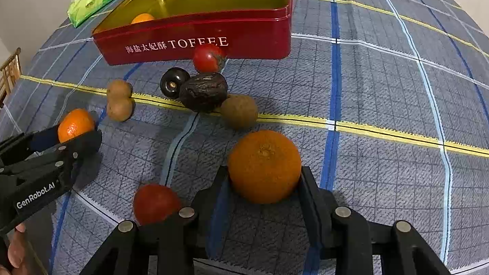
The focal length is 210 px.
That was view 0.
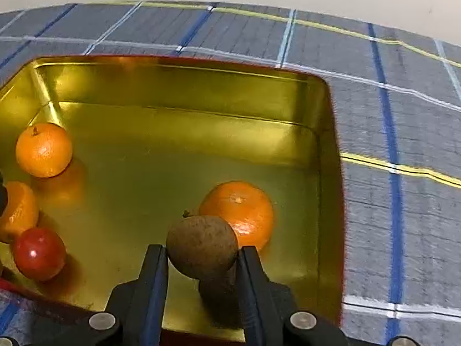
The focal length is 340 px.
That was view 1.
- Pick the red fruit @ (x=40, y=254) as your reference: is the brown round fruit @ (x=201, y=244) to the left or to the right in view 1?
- Right.
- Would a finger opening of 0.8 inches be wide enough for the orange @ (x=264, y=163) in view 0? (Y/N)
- N.
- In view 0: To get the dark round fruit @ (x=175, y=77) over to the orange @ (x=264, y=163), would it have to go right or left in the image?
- Right.
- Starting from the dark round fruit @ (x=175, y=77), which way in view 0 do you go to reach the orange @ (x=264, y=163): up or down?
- Down.
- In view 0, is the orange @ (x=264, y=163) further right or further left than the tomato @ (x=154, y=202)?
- Right.
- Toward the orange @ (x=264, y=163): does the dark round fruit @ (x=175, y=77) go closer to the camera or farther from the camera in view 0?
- Closer.
